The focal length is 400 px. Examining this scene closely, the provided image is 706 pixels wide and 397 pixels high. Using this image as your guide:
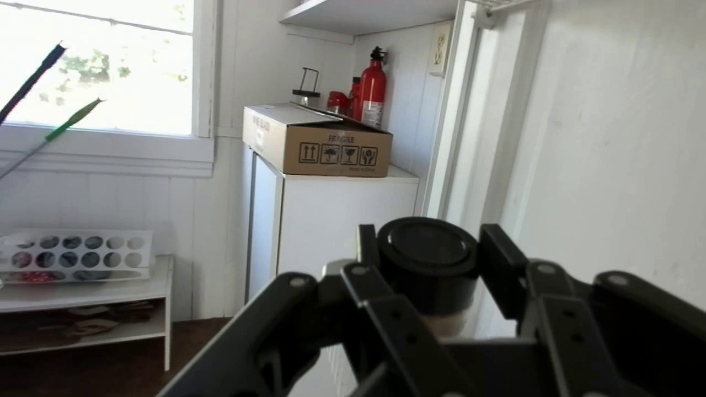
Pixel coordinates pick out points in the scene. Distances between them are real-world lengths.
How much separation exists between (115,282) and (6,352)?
0.942 ft

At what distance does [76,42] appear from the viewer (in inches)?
44.85

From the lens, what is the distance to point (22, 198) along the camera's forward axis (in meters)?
1.201

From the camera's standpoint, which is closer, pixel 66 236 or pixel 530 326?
pixel 530 326

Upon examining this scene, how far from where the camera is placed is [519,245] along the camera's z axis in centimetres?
30.5

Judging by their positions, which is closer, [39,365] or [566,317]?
[566,317]

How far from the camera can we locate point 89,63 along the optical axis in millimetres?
1164

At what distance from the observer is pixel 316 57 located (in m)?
1.344

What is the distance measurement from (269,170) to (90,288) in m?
0.678

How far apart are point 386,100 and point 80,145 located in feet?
3.020

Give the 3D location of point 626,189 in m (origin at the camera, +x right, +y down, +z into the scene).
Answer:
(0.154, -0.007, 0.230)

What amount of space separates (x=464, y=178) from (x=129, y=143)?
3.916 feet

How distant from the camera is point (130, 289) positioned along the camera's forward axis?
117.5 centimetres

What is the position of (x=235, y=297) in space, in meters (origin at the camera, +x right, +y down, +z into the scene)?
(-0.440, 0.351, 1.478)

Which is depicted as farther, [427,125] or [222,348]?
[427,125]

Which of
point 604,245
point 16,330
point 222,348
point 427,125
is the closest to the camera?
point 222,348

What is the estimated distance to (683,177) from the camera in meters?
0.204

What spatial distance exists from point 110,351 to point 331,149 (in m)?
0.983

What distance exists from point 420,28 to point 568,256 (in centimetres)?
89.5

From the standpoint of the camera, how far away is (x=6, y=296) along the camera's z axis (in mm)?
1072

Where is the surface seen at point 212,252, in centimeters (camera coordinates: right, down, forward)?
(-50.7, 18.2, 143.3)

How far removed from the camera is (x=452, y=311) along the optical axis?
0.490ft

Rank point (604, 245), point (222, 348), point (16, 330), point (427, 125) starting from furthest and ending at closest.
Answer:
point (16, 330), point (427, 125), point (604, 245), point (222, 348)
